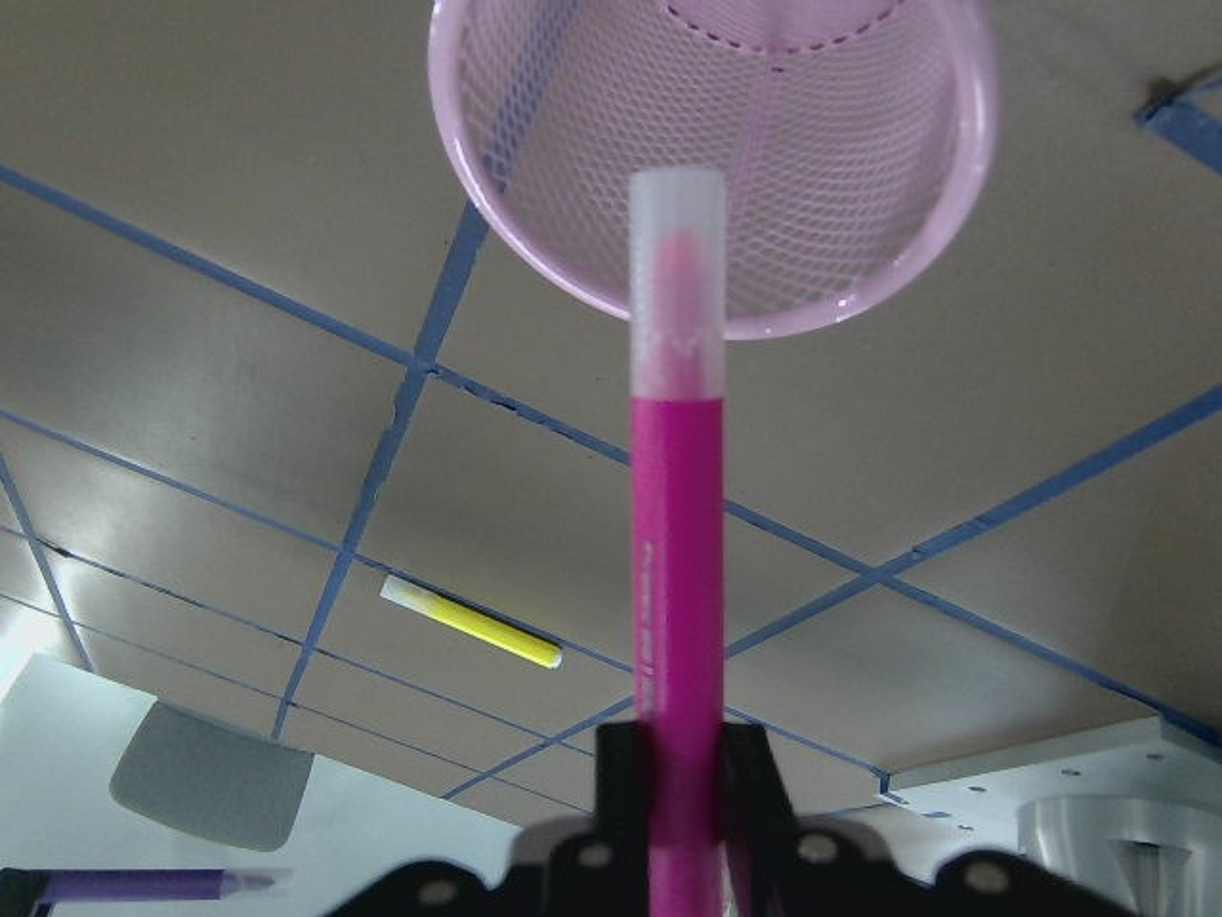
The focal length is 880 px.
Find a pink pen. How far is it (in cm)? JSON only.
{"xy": [676, 201], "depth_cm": 13.5}
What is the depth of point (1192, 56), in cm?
20.3
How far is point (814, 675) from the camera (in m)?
0.540
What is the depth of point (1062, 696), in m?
0.482
